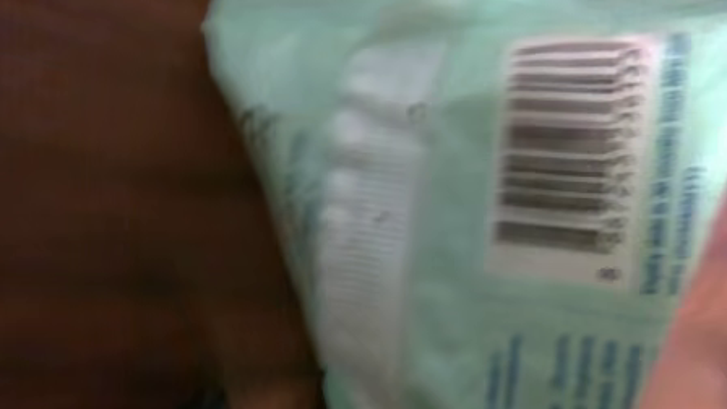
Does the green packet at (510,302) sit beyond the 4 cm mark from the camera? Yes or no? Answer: Yes
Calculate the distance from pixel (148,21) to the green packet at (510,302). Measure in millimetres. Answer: 71 mm
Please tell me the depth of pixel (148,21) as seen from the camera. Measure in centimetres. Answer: 8.7 cm
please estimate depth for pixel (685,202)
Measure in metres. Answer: 0.059 m
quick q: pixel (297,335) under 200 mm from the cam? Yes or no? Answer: Yes
